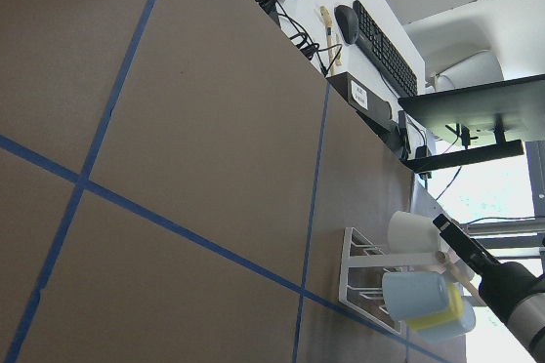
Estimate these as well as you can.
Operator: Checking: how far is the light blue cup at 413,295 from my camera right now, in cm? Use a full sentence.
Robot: The light blue cup at 413,295 lies at roughly 69.7 centimetres from the camera.
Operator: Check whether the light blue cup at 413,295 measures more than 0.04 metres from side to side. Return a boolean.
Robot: True
